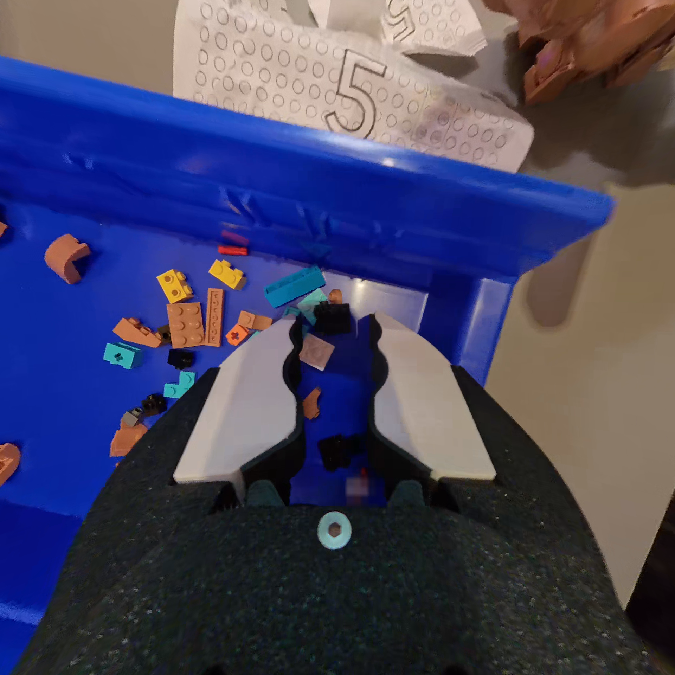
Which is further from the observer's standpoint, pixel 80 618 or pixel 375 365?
pixel 375 365

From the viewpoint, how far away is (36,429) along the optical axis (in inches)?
6.70

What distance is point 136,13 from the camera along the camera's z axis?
0.17 metres

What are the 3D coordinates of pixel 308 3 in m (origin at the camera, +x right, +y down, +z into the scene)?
(-0.019, -0.213, 0.181)

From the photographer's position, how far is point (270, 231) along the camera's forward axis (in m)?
0.12

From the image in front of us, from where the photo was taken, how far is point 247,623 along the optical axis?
0.04 metres

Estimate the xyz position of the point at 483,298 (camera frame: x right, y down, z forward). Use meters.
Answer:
(0.058, -0.015, 0.112)

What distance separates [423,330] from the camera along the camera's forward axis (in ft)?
0.51

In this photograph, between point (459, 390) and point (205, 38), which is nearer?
point (459, 390)

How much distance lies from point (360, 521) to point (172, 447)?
0.05 metres

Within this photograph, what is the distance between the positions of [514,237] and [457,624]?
3.29 inches

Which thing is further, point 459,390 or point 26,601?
point 26,601

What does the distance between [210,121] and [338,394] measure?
13.5cm

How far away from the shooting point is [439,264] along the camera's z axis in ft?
0.37

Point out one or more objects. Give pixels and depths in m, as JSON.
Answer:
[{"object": "tan square tile", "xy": [316, 353], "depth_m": 0.160}, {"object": "white paper bag", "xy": [328, 73], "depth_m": 0.147}, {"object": "blue bin", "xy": [328, 175], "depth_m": 0.068}, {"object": "black brick", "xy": [331, 317], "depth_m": 0.150}]

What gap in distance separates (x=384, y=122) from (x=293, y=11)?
10.4cm

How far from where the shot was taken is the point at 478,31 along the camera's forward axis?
180 mm

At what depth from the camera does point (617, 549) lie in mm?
256
